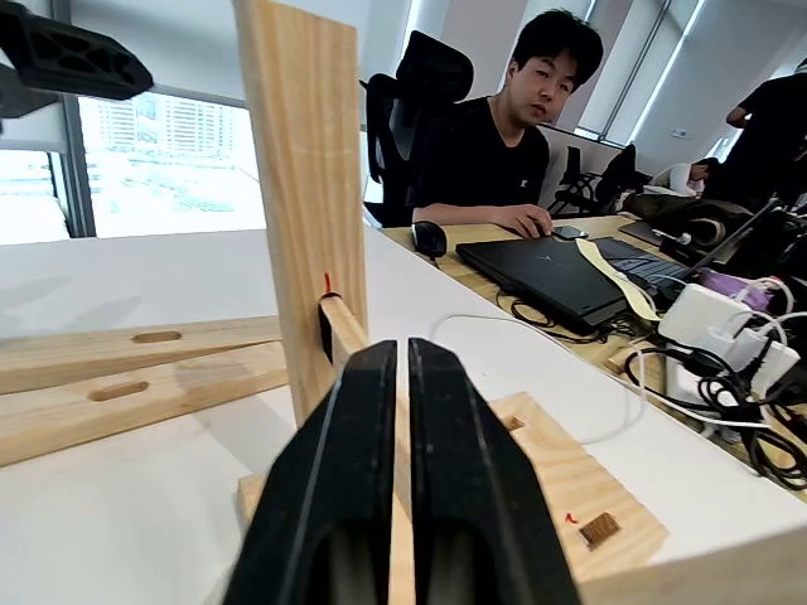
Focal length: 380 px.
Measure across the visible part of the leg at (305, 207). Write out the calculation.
True size ~ 3.9 cm
Edges: (266, 213), (361, 201)
Apparent size = sqrt((361 - 266)**2 + (213 - 201)**2) = 96 px
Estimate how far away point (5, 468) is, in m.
0.20
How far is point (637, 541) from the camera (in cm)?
23.3
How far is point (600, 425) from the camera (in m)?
0.36
